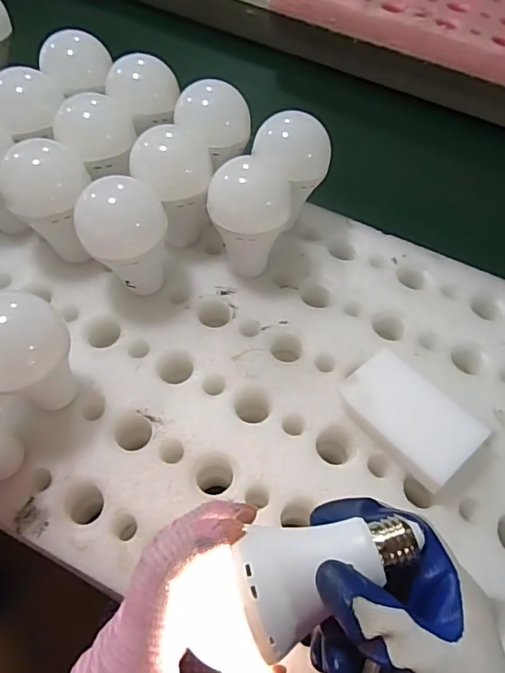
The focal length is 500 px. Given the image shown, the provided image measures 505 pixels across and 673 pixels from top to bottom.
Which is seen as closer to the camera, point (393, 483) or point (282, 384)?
point (393, 483)

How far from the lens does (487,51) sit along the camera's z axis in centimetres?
60.4

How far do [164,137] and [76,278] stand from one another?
0.140m

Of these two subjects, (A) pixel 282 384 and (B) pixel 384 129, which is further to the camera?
(B) pixel 384 129

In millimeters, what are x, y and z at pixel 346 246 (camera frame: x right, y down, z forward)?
(89, -84, 471)

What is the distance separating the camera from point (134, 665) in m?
0.208

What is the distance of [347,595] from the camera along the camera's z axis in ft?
0.676

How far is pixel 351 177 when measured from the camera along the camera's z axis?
853 millimetres

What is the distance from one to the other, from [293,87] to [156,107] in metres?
0.388

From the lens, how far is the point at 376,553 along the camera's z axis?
0.228 metres

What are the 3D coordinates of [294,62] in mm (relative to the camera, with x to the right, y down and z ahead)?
(64, -405, 762)

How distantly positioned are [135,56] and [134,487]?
1.249ft

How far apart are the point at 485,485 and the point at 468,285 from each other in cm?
18.5

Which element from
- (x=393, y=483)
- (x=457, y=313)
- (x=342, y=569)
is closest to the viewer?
(x=342, y=569)

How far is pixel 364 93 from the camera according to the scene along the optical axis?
777 millimetres

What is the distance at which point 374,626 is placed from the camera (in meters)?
0.200

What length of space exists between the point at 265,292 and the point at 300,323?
42 millimetres

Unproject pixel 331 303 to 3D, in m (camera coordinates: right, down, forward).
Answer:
(0.070, -0.027, 0.435)

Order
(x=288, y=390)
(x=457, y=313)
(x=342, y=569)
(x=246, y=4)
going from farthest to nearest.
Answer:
(x=246, y=4) > (x=457, y=313) > (x=288, y=390) > (x=342, y=569)

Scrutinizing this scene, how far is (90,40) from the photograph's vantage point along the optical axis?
1.587 ft

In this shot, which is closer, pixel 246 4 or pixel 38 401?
pixel 38 401

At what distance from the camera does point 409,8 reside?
646 mm

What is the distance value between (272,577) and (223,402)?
0.172 metres
